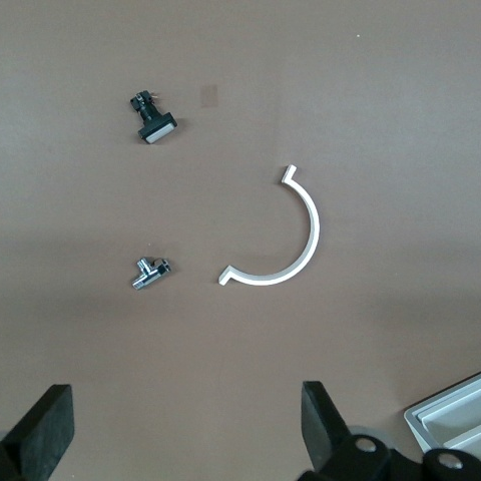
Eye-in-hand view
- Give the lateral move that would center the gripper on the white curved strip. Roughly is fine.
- right 4 cm
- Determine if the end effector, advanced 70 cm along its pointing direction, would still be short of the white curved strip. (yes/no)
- no
